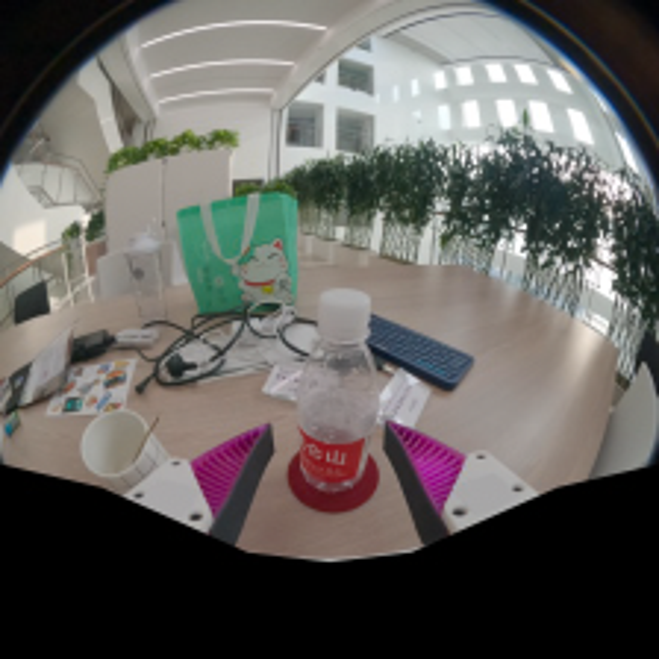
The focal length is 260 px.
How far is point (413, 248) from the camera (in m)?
2.73
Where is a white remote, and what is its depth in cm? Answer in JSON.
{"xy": [127, 336], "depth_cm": 38.5}
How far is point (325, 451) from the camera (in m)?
0.16
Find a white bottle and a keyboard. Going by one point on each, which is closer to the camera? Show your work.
White bottle: pixel (336, 395), depth: about 14.3 cm
Keyboard: pixel (439, 366), depth: about 36.9 cm
Compare the depths: 14.3 < 36.9
Answer: white bottle
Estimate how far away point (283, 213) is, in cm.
47.4
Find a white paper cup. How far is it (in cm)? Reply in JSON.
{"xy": [125, 430], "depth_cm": 16.9}
